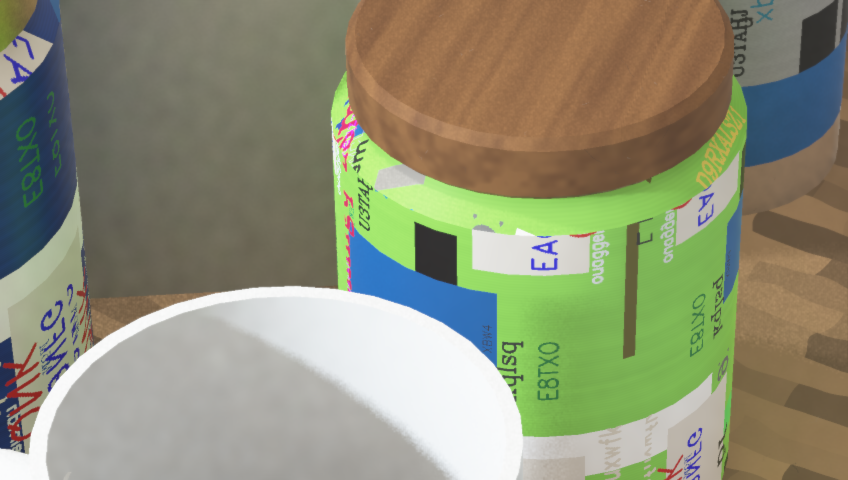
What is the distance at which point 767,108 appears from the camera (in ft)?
2.527

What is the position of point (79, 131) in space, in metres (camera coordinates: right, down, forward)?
(-0.080, -0.025, 0.736)

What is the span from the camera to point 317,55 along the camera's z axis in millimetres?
727

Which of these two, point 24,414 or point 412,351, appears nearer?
point 412,351

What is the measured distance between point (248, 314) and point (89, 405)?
0.116ft

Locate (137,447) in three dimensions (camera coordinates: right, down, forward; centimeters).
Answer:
(-5.5, 4.0, 60.2)

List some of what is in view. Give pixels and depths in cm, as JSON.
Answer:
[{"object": "jar", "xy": [557, 211], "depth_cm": 62.5}]

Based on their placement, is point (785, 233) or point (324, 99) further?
point (785, 233)

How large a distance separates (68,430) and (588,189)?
116 millimetres

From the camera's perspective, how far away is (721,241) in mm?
651

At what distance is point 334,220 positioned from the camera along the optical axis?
757 mm

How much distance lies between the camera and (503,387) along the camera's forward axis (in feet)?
1.880

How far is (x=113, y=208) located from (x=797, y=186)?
0.172 meters

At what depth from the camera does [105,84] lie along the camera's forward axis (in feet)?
2.390

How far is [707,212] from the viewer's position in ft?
2.100

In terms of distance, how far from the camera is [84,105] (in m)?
0.731

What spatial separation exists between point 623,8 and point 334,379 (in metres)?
0.105
